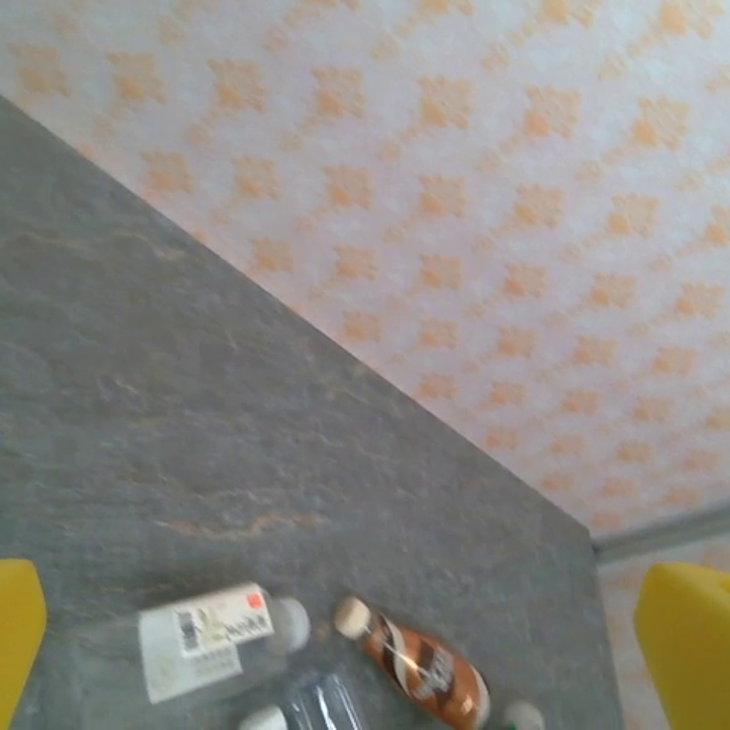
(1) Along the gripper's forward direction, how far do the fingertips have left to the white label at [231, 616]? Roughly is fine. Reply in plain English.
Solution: The forward offset of the white label at [231, 616] from the gripper's fingertips along the gripper's axis is 24 cm.
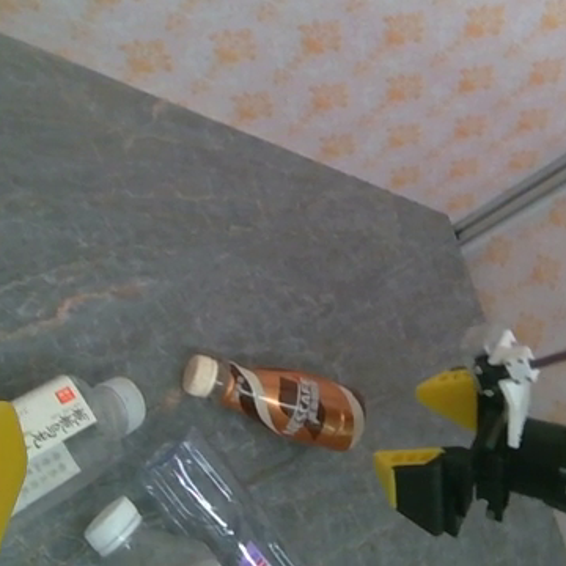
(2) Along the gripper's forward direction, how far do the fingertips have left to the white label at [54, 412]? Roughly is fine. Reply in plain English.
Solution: The forward offset of the white label at [54, 412] from the gripper's fingertips along the gripper's axis is 22 cm.
